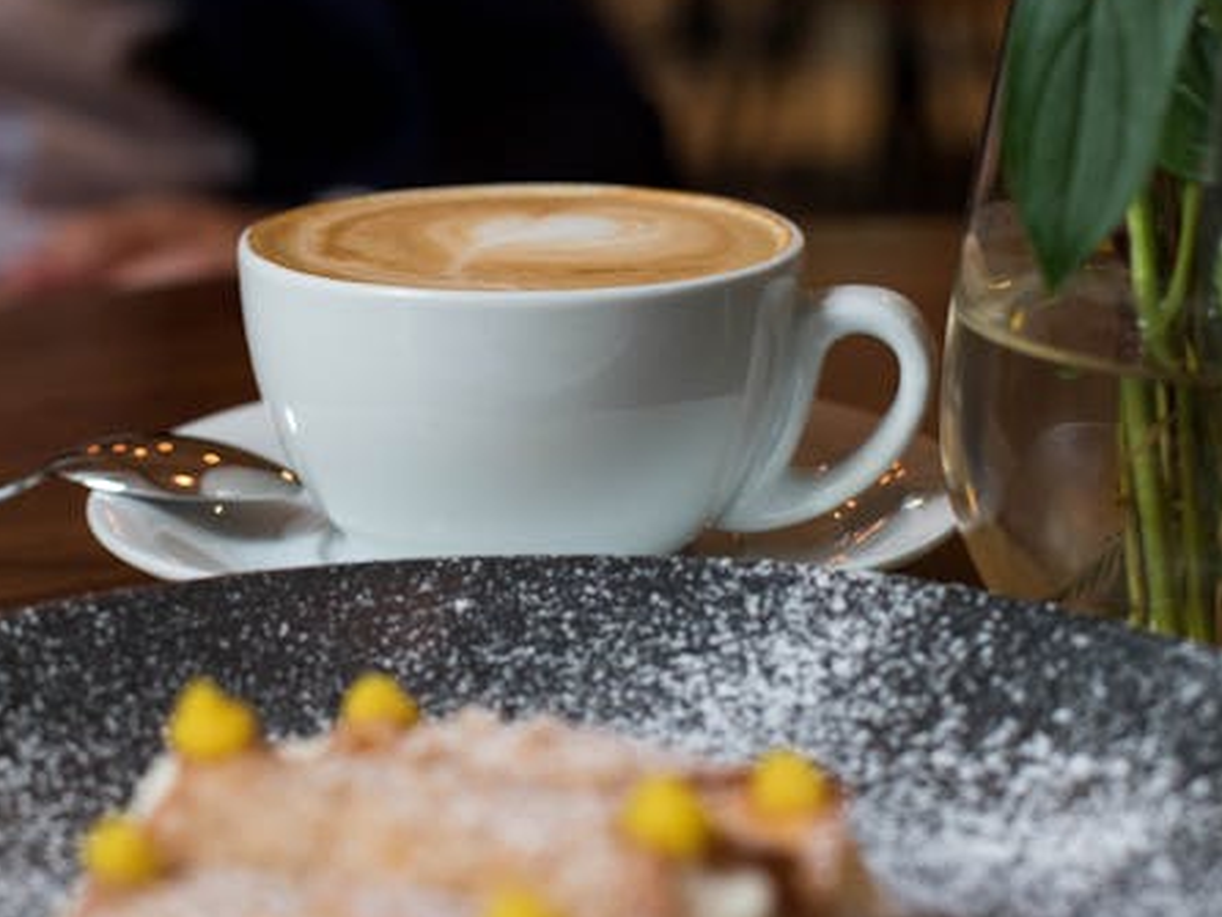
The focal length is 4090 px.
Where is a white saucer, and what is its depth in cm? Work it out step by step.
Position in the image: (317, 542)
Edges: (94, 525), (943, 501)
Size in pixels = sqrt((943 - 94)**2 + (525 - 501)**2) = 849 px
True size ~ 16.1 cm
Distance = focal length * true size / size in pixels = 4090 * 16.1 / 849 = 77.6 cm
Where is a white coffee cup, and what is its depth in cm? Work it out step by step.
Position in the image: (558, 366)
Edges: (251, 350), (926, 388)
Size in pixels = sqrt((926 - 251)**2 + (388 - 350)**2) = 676 px
True size ~ 12.4 cm
Distance = focal length * true size / size in pixels = 4090 * 12.4 / 676 = 75.0 cm
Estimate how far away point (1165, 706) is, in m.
0.618
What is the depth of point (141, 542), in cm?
76.1
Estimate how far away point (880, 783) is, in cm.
61.6
